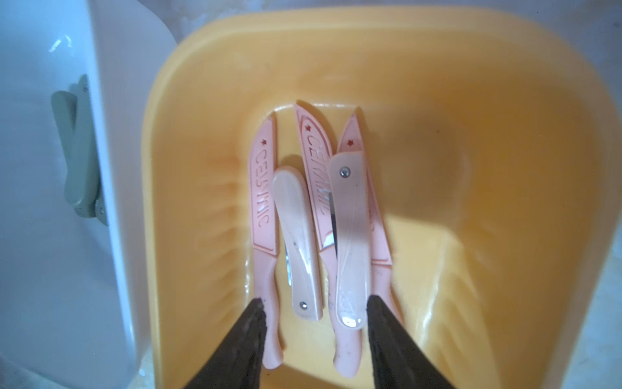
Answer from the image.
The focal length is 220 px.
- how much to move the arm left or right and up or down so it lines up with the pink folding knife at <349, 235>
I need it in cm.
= 2.3 to the right / 0.2 up
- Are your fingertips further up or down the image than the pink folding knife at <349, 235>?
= down
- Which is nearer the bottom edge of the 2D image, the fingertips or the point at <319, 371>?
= the point at <319, 371>
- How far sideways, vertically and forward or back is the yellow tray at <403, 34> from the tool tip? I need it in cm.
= 3.1 to the right / 10.0 up / 2.7 forward
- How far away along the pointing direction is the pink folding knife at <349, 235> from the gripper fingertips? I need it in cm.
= 5.1
